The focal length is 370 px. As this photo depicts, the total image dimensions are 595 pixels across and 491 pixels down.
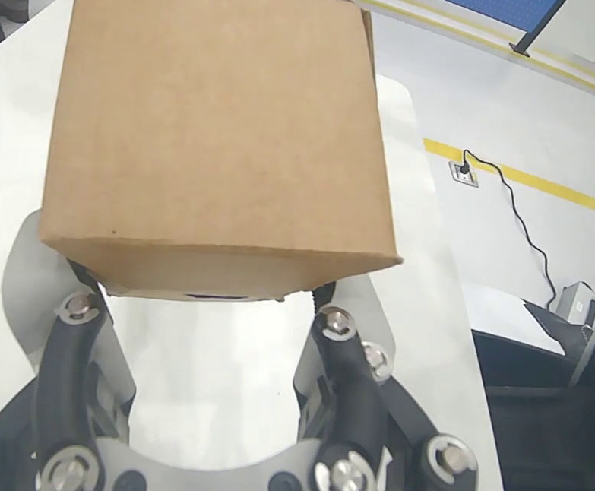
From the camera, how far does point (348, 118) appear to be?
93 mm

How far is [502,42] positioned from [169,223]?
3.671m

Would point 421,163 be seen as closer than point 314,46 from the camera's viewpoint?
No

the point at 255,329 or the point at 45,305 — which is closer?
the point at 45,305

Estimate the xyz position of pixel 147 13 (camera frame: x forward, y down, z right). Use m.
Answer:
(0.080, -0.057, -0.035)

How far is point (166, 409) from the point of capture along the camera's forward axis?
0.240 meters

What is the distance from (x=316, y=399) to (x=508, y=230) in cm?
177.2

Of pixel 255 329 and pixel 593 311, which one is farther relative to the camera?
pixel 593 311

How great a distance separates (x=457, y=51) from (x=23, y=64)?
2.873 metres

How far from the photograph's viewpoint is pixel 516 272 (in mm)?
1523

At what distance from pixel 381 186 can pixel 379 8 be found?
3.171 m

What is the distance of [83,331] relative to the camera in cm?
7.6

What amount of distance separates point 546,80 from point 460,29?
695 mm

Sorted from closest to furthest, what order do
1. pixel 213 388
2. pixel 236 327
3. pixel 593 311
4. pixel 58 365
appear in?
pixel 58 365 < pixel 213 388 < pixel 236 327 < pixel 593 311

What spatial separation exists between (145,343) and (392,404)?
0.219 meters

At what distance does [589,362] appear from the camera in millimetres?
664

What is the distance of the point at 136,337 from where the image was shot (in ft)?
0.845

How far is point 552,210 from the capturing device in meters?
1.853

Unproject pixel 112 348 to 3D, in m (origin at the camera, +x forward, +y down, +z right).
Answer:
(0.085, 0.026, -0.046)

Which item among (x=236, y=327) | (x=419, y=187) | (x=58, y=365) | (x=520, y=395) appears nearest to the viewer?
(x=58, y=365)

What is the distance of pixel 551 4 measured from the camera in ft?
9.221

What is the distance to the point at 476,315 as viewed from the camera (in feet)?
2.555

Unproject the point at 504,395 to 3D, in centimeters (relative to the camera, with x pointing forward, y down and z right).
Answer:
(74.6, 27.2, 37.2)
